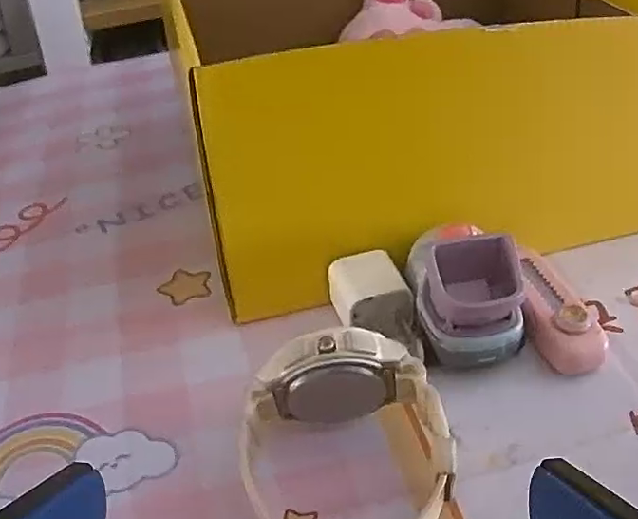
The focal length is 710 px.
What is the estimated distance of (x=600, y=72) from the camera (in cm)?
27.6

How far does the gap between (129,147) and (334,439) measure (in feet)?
0.899

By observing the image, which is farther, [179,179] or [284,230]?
[179,179]

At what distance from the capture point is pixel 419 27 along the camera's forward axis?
1.333 feet

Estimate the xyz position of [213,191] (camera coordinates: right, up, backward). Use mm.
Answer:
(-40, 26, -264)

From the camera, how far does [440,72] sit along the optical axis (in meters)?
0.258

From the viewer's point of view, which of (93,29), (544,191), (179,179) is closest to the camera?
(544,191)

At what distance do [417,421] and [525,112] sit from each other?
13.1 cm

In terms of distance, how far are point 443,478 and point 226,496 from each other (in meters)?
0.075

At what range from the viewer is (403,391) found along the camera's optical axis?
0.243 metres

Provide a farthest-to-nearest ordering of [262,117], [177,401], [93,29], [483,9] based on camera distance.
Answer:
[93,29] > [483,9] > [177,401] > [262,117]

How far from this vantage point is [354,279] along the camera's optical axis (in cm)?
28.4

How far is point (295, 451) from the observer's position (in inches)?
9.80

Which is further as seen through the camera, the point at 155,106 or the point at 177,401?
the point at 155,106

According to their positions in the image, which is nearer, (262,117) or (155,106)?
(262,117)

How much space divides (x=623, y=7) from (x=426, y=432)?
0.821ft

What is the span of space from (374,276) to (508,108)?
87mm

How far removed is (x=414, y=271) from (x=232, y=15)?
0.242 meters

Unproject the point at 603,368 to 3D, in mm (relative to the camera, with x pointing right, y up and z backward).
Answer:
(116, -43, -270)

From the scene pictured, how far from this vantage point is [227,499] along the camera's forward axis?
0.234 meters

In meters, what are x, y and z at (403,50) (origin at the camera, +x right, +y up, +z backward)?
(0.031, 0.076, -0.249)

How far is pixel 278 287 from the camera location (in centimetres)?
29.8

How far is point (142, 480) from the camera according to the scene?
9.51 inches
